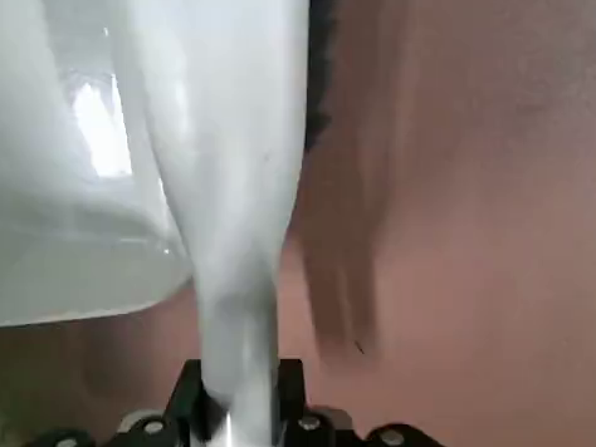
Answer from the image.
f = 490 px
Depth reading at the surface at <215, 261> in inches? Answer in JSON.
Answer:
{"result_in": 4.9}
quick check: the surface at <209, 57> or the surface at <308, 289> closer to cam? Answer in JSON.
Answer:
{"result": "surface at <209, 57>"}
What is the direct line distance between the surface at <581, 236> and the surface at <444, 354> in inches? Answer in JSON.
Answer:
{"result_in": 3.1}
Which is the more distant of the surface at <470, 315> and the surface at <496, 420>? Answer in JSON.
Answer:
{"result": "surface at <496, 420>"}
